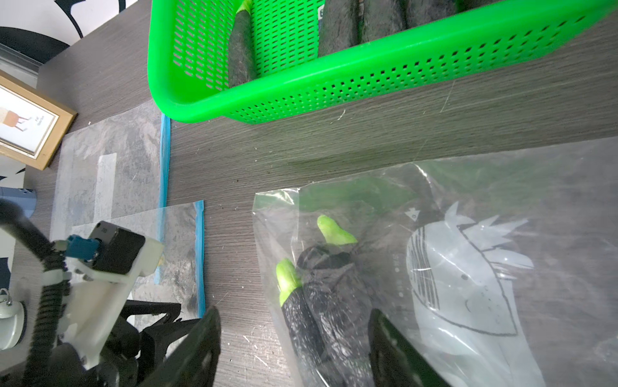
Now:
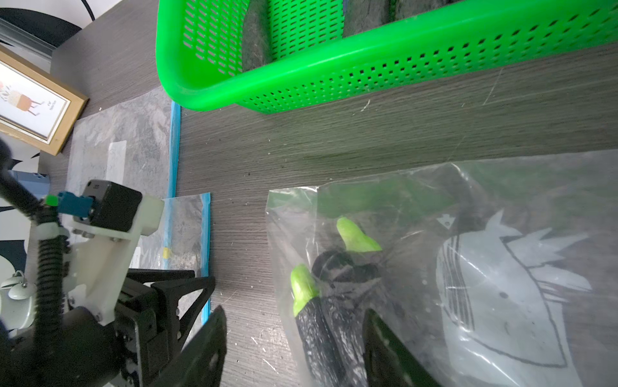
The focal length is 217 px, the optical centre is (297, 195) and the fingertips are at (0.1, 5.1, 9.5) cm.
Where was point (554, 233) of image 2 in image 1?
[500, 220]
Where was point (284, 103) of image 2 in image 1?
[267, 114]
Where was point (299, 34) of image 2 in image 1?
[280, 52]
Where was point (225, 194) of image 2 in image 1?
[215, 201]
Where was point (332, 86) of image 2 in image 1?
[309, 99]
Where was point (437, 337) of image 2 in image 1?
[410, 319]
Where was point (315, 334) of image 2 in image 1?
[299, 320]
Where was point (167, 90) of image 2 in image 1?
[158, 104]
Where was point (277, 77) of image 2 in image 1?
[259, 92]
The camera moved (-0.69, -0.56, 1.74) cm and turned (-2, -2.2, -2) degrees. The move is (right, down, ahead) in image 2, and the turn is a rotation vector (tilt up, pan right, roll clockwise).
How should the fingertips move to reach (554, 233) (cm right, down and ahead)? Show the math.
Match in image 1: (500, 220)
Lens distortion: small
With the camera's turn undone = (500, 220) rotated by (2, 2.2, 2) degrees = (514, 221)
Parallax in x = 514 - 554 = -40 px
Pixels from centre = 514 - 297 = 217 px
Depth = (focal length · move right - pixels from centre · move ahead) / parallax = (217 · (-0.69) - 217 · 1.74) / (-40) = (-149.73 - 377.58) / (-40) = -527.31 / (-40) = 13.2 cm
Right of the camera = (x - centre x) · depth / focal length = (554 - 297) · 13.2 / 217 = 15.6 cm
Down from the camera = (y - centre y) · depth / focal length = (233 - 195) · 13.2 / 217 = 2.3 cm
From the fingertips = (right, down, depth) - fingertips = (15.6, 2.3, 13.2) - (0.1, 5.1, 9.5) = (15.5, -2.8, 3.7) cm
If I closed now, would that point be between the fingertips? no
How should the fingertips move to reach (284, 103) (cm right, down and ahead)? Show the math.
Match in image 1: (267, 114)
Lens distortion: small
With the camera's turn undone = (267, 114) rotated by (2, 2.2, 2) degrees = (278, 105)
Parallax in x = 278 - 284 = -6 px, too small to triangulate
Depth by eye ≈ 21.1 cm
Right of the camera ≈ -1.3 cm
Down from the camera ≈ -8.3 cm
From the fingertips = (right, down, depth) - fingertips = (-1.3, -8.3, 21.1) - (0.1, 5.1, 9.5) = (-1.4, -13.4, 11.6) cm
If I closed now, would that point be between the fingertips? no
